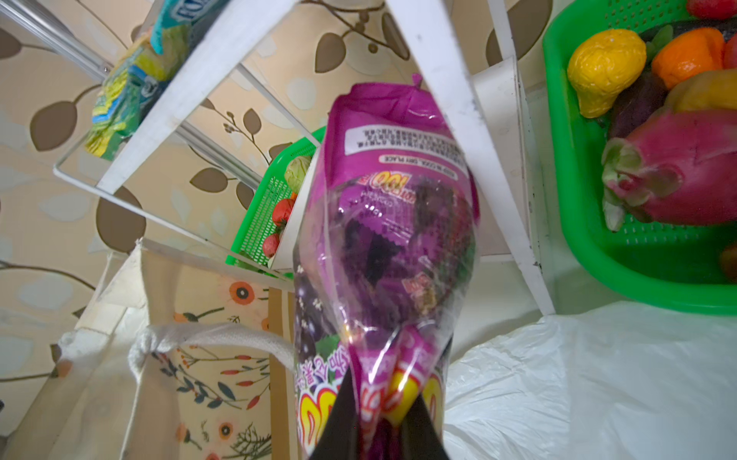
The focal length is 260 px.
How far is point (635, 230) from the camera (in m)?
0.26
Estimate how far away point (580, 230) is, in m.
0.21
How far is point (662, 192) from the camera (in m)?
0.20
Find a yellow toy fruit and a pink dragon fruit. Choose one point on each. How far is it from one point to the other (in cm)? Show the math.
Yellow toy fruit: pixel (607, 61), depth ≈ 26.6 cm
Pink dragon fruit: pixel (669, 178), depth ≈ 19.7 cm
Difference across the image ≈ 12.6 cm
Depth difference = 26.6 − 19.7 = 6.9 cm
Distance = √(difference across the image² + depth difference²) = √(12.6² + 6.9²) = 14.4 cm
